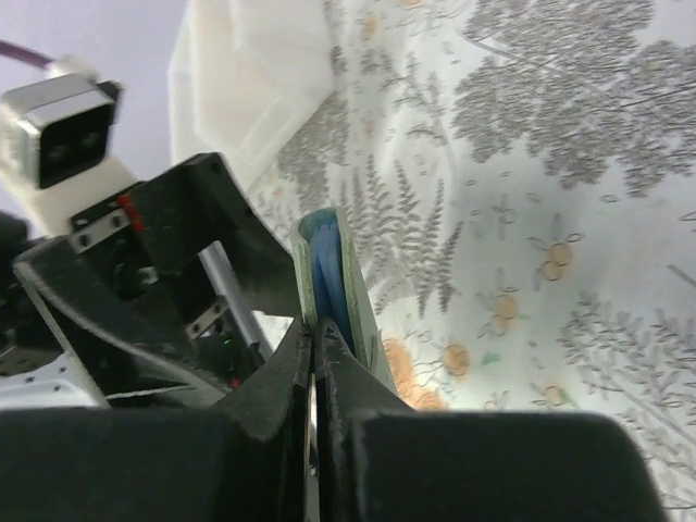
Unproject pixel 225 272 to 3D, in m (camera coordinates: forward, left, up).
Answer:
(0.281, 0.074, -0.007)

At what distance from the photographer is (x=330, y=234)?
14.0cm

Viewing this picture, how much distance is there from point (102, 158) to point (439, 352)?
0.674 feet

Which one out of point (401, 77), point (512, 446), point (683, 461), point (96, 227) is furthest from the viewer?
point (401, 77)

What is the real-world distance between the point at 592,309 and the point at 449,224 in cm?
8.6

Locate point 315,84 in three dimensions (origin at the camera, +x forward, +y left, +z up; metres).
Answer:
(0.341, 0.024, 0.128)

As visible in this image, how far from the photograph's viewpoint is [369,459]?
1.27 inches

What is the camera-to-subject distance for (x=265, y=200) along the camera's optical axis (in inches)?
18.81

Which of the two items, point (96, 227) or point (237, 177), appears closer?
point (96, 227)

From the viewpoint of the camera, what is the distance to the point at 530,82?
0.682 ft

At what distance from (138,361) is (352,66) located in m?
0.240

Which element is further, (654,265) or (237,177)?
(237,177)

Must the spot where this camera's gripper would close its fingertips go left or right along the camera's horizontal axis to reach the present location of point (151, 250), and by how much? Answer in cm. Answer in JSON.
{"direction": "left", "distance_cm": 9.2}

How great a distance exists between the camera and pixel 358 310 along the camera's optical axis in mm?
137

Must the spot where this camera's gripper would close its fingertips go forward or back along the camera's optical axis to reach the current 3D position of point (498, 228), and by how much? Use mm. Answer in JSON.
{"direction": "forward", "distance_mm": 74}

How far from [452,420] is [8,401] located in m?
0.522

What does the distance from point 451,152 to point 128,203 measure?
16.8 centimetres

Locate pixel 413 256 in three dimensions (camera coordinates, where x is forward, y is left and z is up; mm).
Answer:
(276, -38, 3)

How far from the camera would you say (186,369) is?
19.5cm

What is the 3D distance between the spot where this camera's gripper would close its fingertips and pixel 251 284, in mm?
139

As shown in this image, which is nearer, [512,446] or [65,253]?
[512,446]

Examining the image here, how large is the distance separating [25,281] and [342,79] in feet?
0.818

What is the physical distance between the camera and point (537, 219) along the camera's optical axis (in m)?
0.205

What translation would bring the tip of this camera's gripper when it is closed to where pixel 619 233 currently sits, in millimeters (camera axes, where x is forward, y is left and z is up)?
(27, -109, 30)

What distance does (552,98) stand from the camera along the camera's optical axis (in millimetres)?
199

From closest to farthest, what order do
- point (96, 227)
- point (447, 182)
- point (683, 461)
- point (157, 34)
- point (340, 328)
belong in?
point (340, 328) < point (683, 461) < point (96, 227) < point (447, 182) < point (157, 34)

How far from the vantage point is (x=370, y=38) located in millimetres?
313
